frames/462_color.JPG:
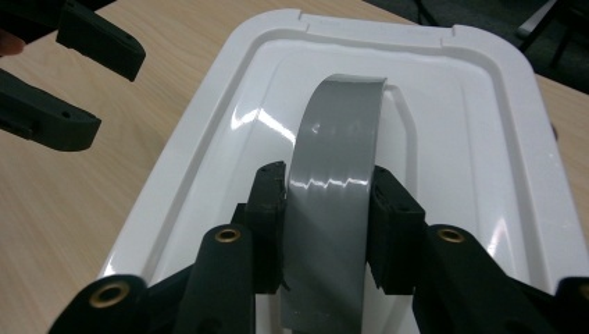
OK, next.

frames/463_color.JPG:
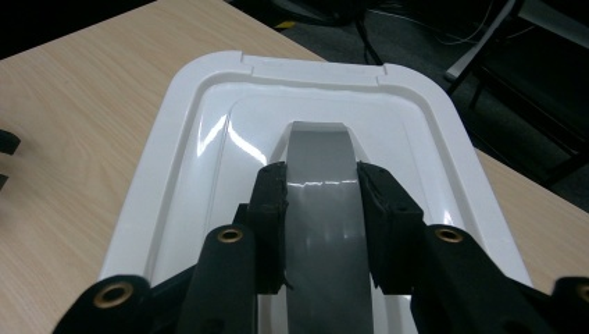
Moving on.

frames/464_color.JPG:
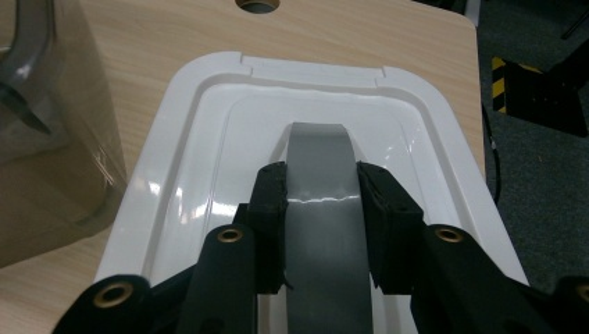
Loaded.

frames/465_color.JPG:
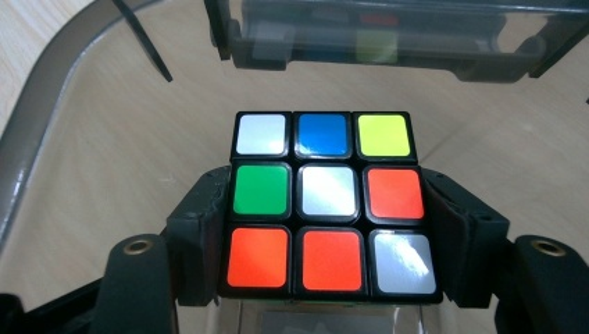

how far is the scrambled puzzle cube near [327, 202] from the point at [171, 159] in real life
0.140 meters

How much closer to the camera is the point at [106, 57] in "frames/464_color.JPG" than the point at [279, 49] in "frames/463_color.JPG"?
0.211 meters

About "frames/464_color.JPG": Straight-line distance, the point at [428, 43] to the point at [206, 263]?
0.351 meters

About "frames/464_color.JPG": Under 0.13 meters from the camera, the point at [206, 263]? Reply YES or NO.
YES

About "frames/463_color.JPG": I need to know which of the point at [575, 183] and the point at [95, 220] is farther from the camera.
the point at [575, 183]

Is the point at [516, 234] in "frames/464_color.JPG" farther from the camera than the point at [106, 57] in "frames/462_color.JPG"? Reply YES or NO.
YES

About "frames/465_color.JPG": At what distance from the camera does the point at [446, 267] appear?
0.075 meters

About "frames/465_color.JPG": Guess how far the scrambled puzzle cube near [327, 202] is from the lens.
0.087 meters

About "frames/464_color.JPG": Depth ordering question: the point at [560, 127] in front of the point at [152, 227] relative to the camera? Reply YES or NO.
NO

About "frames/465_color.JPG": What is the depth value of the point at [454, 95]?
0.214 meters

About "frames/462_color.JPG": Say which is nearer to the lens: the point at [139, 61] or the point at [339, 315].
the point at [339, 315]

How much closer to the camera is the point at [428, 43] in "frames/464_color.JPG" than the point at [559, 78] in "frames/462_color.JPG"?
0.848 meters

